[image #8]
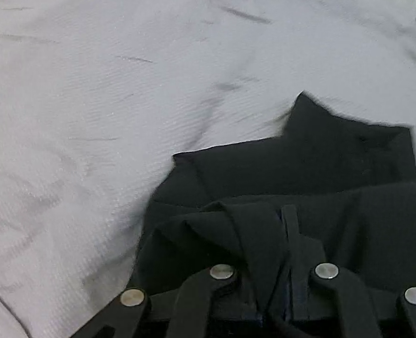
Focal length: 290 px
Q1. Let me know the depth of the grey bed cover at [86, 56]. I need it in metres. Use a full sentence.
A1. The distance between the camera and the grey bed cover at [86, 56] comes out to 0.342 m.

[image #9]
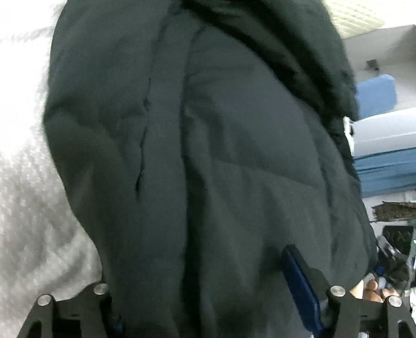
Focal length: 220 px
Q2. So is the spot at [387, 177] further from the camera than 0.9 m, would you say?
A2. Yep

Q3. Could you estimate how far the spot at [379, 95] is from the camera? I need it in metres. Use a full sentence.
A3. Judging by eye, the spot at [379, 95] is 0.879 m from the camera.

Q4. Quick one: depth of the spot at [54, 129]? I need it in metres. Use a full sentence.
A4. The camera sees the spot at [54, 129] at a depth of 0.085 m.

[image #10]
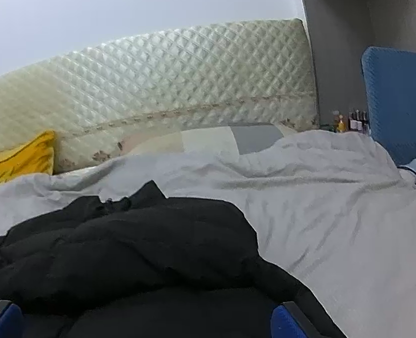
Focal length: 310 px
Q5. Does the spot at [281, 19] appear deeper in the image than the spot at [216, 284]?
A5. Yep

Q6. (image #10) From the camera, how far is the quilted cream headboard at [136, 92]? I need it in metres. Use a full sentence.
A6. The camera sees the quilted cream headboard at [136, 92] at a depth of 1.170 m.

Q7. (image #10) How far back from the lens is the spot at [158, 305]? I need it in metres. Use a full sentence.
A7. The spot at [158, 305] appears at a camera distance of 0.287 m.

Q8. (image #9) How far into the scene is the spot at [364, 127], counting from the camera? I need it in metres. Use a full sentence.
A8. Looking through the camera, the spot at [364, 127] is about 1.224 m away.

